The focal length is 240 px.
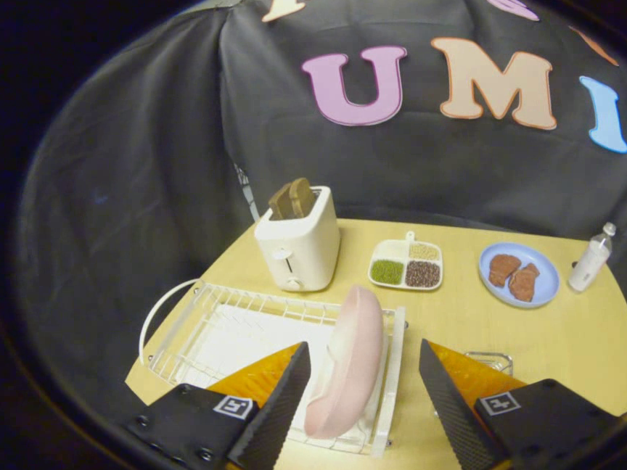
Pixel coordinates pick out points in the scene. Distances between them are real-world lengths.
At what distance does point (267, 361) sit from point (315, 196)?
45.6cm

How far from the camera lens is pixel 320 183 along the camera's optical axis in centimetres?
78.9

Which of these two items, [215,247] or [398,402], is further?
[215,247]

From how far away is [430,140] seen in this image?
0.549 meters

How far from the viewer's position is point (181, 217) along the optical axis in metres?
0.720

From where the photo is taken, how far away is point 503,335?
0.894ft

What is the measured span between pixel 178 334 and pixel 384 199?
0.717m

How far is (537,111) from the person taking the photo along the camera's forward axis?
1.058 feet

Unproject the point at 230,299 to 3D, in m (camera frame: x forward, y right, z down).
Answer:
(0.483, -0.189, 0.155)

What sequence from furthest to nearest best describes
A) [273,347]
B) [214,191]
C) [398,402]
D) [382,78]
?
1. [214,191]
2. [382,78]
3. [273,347]
4. [398,402]

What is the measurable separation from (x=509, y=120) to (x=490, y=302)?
54.5cm

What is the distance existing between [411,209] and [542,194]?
43.3 centimetres

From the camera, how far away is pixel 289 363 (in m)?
0.112

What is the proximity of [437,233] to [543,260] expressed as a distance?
297mm

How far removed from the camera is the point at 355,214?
2.644 feet

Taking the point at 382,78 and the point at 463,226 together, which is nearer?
the point at 382,78

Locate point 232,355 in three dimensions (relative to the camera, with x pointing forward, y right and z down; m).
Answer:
(0.358, -0.159, 0.237)

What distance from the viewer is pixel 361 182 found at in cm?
72.4

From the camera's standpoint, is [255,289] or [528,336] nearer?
[528,336]

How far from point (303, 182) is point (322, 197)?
0.186 feet

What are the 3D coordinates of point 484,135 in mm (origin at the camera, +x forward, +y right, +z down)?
(461, 428, -327)

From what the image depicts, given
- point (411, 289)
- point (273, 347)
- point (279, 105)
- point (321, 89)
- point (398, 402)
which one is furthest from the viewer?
point (279, 105)

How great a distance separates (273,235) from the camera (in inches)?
16.18
